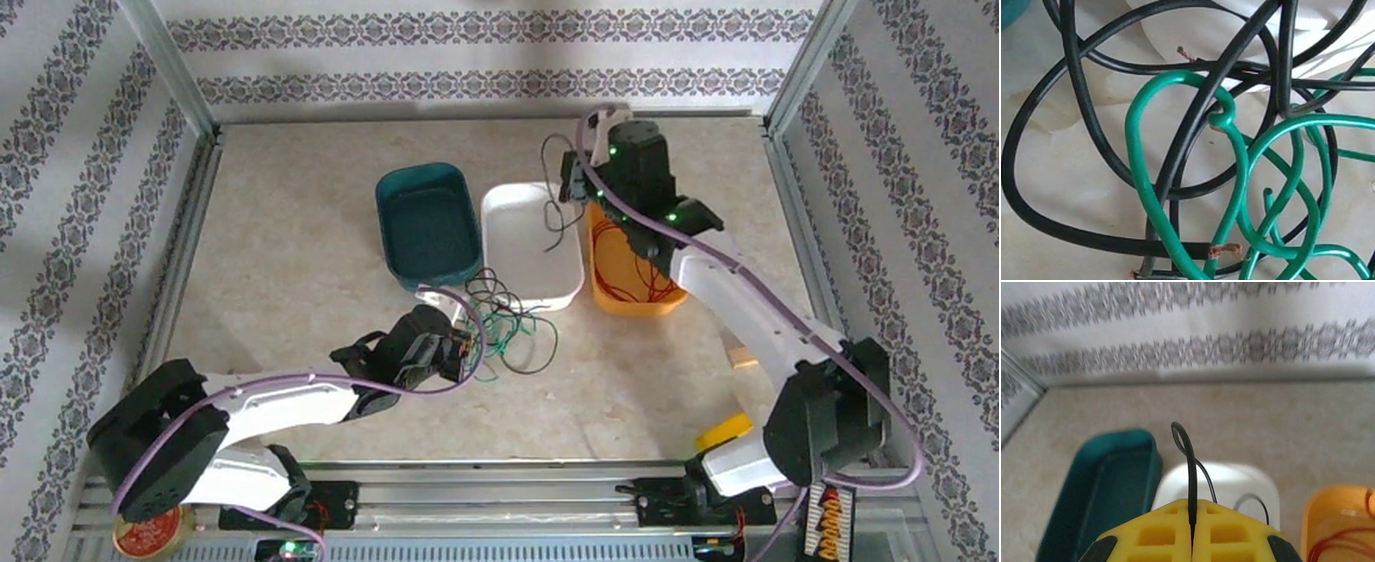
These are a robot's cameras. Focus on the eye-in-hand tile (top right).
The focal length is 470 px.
(1) From the camera's point of view, which is nearer: the surface at <1367, 240> or the surface at <1044, 251>?
Solution: surface at <1044, 251>
(2) Where along the depth axis is the surface at <1126, 103>, counting from the camera? (Unit: m)
Solution: 0.181
(3) Measure the surface at <1179, 213> to the surface at <1126, 103>, straight line. (Unit: m)
Solution: 0.048
(4) Give me the depth of the surface at <1179, 213>. (Unit: m)
Solution: 0.166
